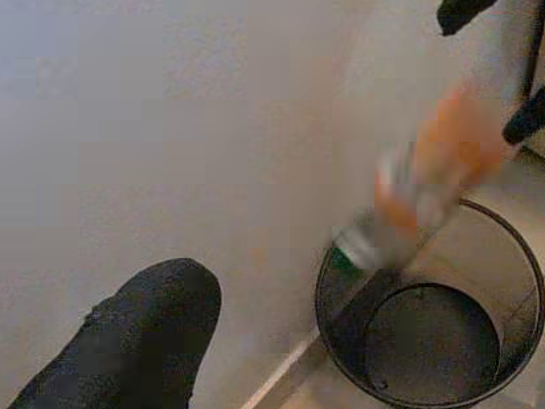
straight-line distance the surface at (293, 351) to the surface at (187, 193): 41 centimeters
the surface at (293, 351) z-depth: 74 centimeters
estimated depth of the surface at (393, 48): 49 centimeters
the surface at (187, 193) distance from lens: 40 centimeters
the surface at (532, 44) distance from the surface at (5, 311): 70 centimeters
the surface at (128, 77) distance from viewpoint: 32 centimeters
the surface at (532, 44) or the surface at (5, 311) nearer camera: The surface at (5, 311)
